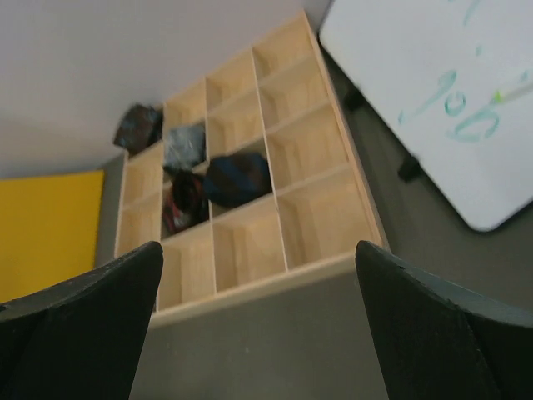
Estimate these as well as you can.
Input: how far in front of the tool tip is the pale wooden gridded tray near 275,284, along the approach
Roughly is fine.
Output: 10 centimeters
